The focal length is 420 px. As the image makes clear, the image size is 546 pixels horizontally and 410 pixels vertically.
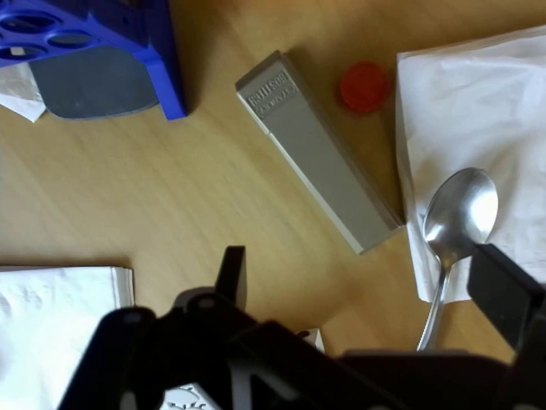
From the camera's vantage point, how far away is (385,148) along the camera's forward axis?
275 millimetres

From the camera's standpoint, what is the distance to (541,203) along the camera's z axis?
25.2 centimetres

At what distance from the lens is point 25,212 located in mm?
338

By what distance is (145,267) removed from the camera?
12.70 inches

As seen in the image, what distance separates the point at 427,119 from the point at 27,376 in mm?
370

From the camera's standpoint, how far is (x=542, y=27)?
0.246 metres

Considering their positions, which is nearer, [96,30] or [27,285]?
[96,30]

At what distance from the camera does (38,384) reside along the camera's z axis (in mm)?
350

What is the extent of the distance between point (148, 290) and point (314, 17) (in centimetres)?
23.1

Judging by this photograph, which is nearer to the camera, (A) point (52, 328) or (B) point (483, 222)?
(B) point (483, 222)

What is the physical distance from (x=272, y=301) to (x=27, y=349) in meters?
0.211

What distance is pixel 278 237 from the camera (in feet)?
0.974

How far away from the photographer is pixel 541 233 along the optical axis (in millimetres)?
254

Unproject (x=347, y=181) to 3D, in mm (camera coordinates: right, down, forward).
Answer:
(43, -14, 239)

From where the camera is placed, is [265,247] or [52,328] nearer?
[265,247]

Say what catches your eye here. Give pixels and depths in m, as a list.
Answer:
- folded white napkin [541, 142]: 0.249 m
- metal spoon [458, 213]: 0.249 m
- red disc [364, 86]: 0.269 m
- grey stapler [316, 156]: 0.237 m

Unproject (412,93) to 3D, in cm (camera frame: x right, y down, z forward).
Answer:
(8.5, -6.8, 25.4)

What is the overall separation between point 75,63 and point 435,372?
29.9cm
